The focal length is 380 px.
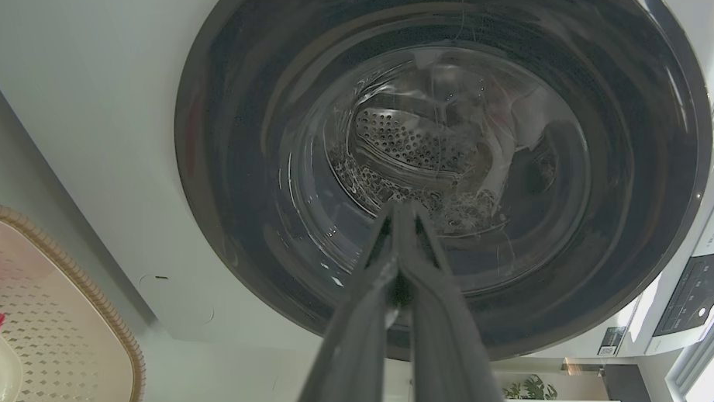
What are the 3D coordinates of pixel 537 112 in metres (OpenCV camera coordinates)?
(0.155, -0.075, 0.311)

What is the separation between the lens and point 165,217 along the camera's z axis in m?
0.45

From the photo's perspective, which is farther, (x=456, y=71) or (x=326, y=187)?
(x=326, y=187)

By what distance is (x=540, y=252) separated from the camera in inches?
15.27

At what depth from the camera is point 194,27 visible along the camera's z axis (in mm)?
295

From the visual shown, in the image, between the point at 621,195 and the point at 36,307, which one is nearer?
the point at 621,195

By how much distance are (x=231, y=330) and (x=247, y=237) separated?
25.2 centimetres

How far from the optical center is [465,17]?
0.808ft

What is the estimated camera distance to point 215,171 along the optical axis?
0.36 metres

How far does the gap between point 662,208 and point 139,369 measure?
1.754 feet

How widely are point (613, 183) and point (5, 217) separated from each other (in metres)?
0.49

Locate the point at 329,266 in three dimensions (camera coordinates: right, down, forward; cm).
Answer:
(-2.9, 7.4, 44.2)

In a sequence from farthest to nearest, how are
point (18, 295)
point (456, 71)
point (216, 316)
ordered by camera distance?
point (216, 316) → point (18, 295) → point (456, 71)

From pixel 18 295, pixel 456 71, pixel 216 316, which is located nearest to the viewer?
pixel 456 71

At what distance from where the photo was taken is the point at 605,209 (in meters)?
0.32

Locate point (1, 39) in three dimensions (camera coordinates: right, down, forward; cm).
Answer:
(-31.9, -14.5, 34.8)

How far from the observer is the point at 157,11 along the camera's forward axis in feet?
0.97

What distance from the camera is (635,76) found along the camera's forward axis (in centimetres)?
24.1

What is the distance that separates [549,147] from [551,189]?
0.151 ft

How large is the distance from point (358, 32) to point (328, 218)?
21.3cm

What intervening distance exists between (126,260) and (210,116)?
315mm

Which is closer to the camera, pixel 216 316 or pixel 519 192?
pixel 519 192

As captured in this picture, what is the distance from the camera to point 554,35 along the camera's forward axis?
9.43 inches
